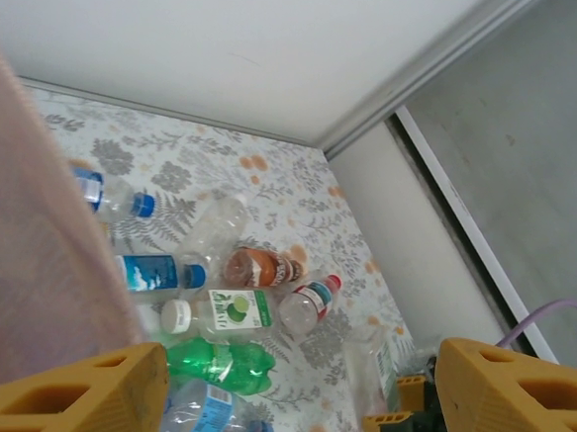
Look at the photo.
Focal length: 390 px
> Please tell me the depth of the point at (425, 248) as seen from the camera. In inches, please.
I'd estimate 37.8 inches.
> Quick one: depth of the point at (117, 75) (inches)?
24.0 inches or so.
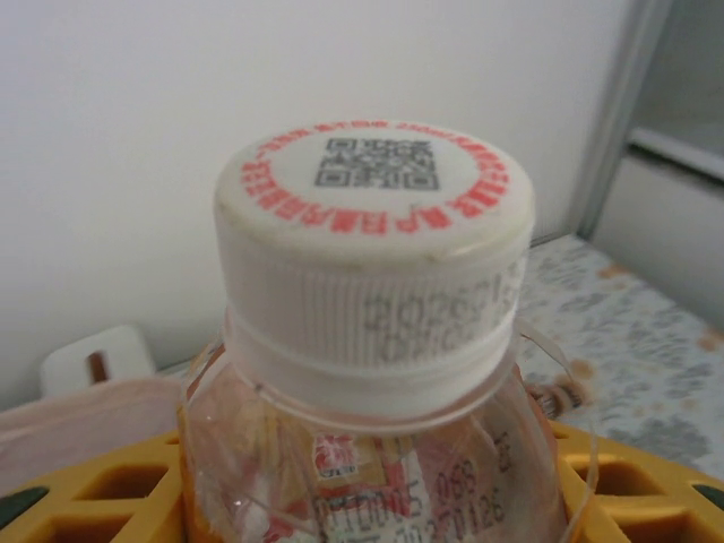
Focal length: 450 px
> Please tell me the depth of the point at (546, 214) as seen from the camera. In inches, please.
I'd estimate 38.0 inches.
> Quick one: depth of the point at (549, 304) (inches)?
30.8 inches or so.
